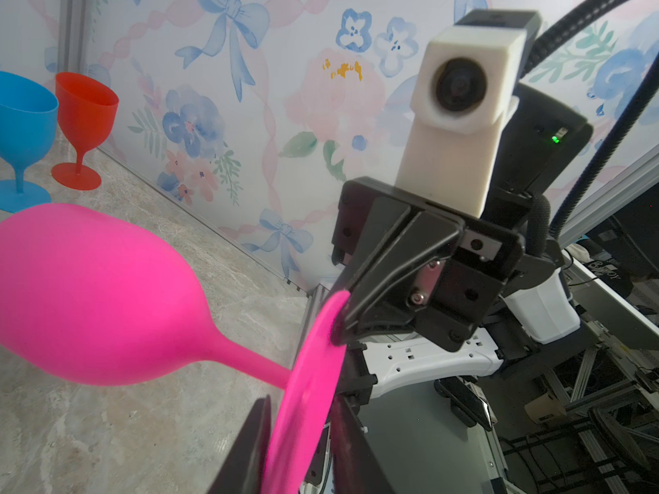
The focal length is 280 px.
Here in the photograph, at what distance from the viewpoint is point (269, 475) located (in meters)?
0.070

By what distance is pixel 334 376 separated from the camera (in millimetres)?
128

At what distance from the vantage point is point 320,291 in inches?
28.36

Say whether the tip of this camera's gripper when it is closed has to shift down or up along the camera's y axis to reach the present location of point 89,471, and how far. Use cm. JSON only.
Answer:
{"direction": "down", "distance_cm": 17.0}

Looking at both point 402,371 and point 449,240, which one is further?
point 402,371

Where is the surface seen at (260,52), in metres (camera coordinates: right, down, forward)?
(-0.132, -0.344, 0.520)

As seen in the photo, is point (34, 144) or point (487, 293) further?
point (34, 144)

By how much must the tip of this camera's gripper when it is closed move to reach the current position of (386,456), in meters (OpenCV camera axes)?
(0.113, 0.304, 0.419)

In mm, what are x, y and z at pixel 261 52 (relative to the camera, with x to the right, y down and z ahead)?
(-132, -343, 521)

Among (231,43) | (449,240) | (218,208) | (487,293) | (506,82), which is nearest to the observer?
(506,82)

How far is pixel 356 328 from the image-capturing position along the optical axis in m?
0.124

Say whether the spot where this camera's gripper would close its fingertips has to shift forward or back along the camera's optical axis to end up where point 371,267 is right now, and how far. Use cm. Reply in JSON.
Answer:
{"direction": "forward", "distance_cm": 3.4}

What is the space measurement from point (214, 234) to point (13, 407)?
413mm

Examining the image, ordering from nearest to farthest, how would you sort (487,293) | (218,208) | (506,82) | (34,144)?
(506,82) → (487,293) → (34,144) → (218,208)

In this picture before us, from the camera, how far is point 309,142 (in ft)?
1.900

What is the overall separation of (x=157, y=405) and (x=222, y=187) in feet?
1.506

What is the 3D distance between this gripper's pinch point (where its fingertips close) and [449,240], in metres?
0.096

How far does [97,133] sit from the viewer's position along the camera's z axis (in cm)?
43.6

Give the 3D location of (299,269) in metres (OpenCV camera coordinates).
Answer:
(-0.084, 0.056, 0.729)

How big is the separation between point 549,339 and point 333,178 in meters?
0.432

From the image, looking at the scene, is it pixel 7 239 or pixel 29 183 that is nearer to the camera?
pixel 7 239

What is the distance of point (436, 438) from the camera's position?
620mm

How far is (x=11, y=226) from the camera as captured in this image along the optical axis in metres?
0.119

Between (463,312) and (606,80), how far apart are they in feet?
1.793

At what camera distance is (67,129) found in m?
0.412

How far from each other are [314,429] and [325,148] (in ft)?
1.760

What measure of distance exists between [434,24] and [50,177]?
0.702m
